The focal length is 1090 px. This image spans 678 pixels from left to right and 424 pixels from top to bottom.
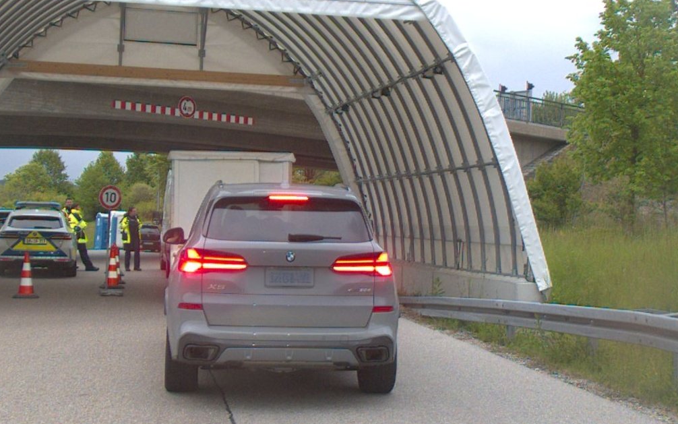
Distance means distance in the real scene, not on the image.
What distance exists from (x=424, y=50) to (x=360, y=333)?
36.1 ft

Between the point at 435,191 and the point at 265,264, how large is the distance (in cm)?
1330

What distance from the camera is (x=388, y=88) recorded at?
2157cm

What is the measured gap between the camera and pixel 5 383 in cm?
964

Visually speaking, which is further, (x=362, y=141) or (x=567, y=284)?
(x=362, y=141)

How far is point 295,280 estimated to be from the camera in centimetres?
856

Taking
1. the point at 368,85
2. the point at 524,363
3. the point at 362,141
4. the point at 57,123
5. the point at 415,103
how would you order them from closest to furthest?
the point at 524,363 < the point at 415,103 < the point at 368,85 < the point at 362,141 < the point at 57,123

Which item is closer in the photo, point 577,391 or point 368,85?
point 577,391

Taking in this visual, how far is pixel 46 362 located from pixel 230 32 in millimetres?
16120

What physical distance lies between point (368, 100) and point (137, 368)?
532 inches

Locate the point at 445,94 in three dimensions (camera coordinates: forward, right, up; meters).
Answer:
(19.01, 1.85, 1.97)

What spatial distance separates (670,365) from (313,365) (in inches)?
169

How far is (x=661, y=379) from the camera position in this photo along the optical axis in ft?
33.6

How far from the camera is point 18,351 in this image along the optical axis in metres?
11.7

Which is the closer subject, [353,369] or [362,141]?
[353,369]

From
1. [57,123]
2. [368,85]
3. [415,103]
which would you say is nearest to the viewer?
[415,103]

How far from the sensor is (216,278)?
8540mm

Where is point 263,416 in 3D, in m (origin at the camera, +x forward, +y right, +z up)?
(8.31, -0.58, -1.48)

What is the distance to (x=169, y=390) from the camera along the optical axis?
9.31 meters

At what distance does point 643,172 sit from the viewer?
1014 inches

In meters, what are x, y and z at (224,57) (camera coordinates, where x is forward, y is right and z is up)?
(26.09, -2.76, 3.54)

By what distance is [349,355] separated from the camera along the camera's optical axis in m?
8.53

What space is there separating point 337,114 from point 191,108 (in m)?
14.2
